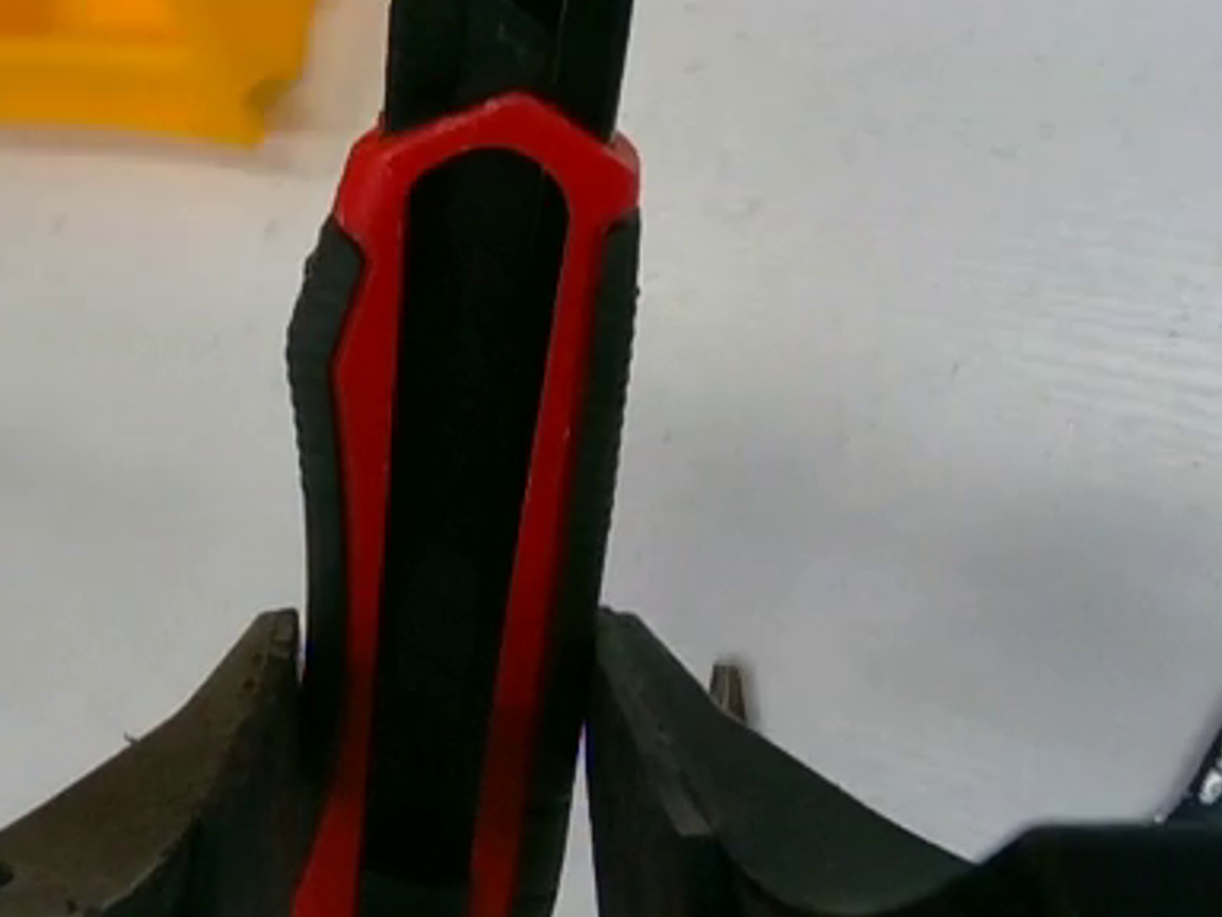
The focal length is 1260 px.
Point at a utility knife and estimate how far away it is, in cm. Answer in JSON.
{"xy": [475, 342], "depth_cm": 12.3}
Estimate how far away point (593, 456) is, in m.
0.128
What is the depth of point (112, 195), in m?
0.388
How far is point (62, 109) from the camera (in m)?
0.359
